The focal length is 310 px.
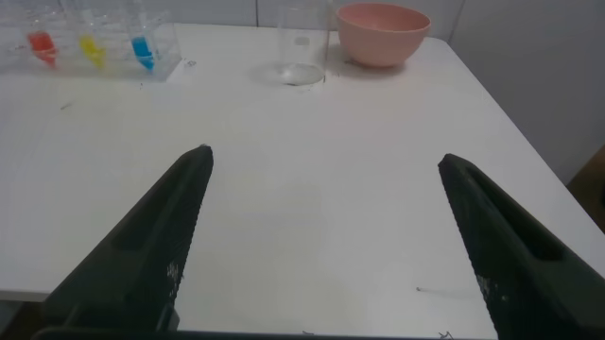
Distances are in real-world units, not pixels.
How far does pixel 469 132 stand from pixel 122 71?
492mm

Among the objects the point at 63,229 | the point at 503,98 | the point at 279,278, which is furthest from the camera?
the point at 503,98

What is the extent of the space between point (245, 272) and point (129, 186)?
0.148m

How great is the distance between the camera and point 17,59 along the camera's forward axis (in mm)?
486

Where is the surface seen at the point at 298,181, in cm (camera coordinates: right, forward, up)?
(-0.2, 30.5, -0.8)

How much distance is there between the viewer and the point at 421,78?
0.488 metres

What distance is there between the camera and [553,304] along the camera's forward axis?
6.6cm

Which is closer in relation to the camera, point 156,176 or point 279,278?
point 279,278

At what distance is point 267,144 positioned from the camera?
0.347 m

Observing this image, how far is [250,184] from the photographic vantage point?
0.299 meters

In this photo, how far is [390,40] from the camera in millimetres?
434

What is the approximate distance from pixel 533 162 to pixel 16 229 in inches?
20.15

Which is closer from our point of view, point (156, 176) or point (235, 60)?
point (156, 176)

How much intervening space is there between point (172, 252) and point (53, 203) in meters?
0.263

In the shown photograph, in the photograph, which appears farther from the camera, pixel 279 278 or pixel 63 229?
pixel 63 229

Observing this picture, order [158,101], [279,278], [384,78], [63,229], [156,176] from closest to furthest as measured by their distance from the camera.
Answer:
[279,278] → [63,229] → [156,176] → [158,101] → [384,78]

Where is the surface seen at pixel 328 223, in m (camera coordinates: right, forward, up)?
(0.025, 0.269, -0.044)

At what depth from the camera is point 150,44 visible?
0.423 m

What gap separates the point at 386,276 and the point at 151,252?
0.199 m

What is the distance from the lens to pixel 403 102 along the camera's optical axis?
429mm

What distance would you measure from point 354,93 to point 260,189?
227 millimetres

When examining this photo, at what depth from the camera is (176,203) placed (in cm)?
8.9

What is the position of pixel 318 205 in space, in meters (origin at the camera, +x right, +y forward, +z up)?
(0.016, 0.283, -0.029)
